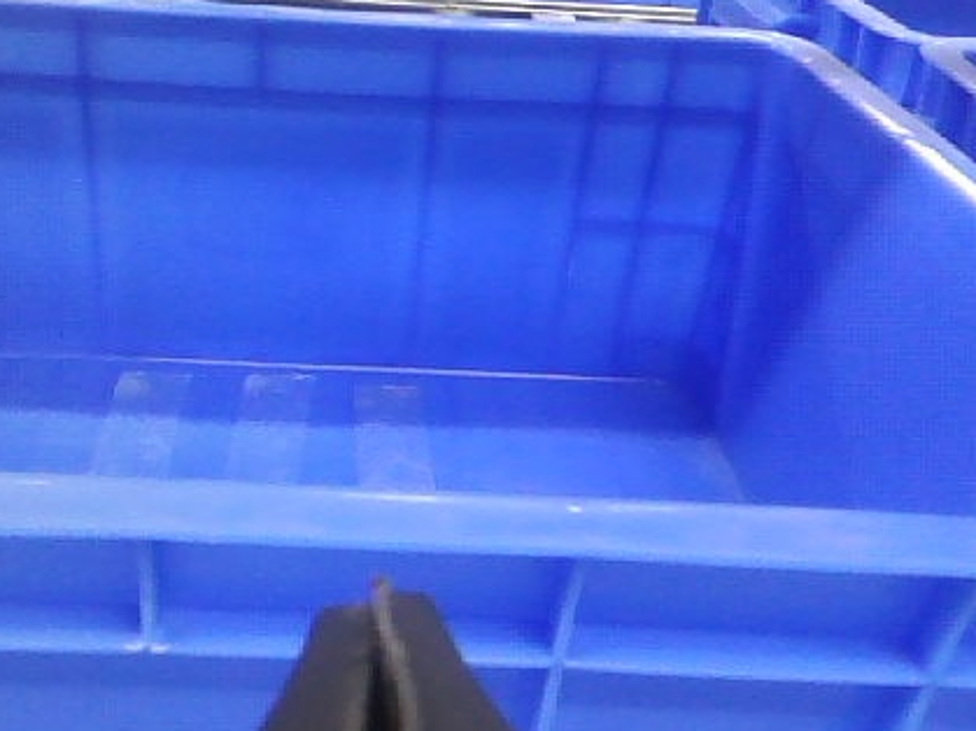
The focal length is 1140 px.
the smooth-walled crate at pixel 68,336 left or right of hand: left
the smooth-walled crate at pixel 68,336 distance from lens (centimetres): 49.2
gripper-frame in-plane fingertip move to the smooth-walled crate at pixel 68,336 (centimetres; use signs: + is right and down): (-12.5, 8.6)
